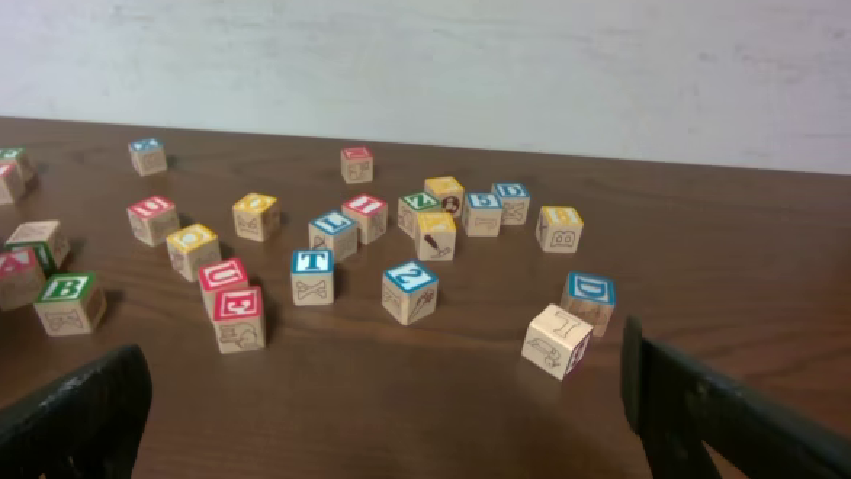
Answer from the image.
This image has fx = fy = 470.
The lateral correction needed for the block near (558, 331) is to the right.
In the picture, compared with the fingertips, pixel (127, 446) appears lower.
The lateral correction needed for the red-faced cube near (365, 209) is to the left.
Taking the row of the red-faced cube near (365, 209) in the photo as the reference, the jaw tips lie below it.
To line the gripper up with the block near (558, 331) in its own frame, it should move 11.1 cm right and 12.0 cm down.
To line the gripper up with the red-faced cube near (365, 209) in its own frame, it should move 1.7 cm left and 9.6 cm down.
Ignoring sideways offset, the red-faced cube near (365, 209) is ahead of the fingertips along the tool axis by 30.8 cm.
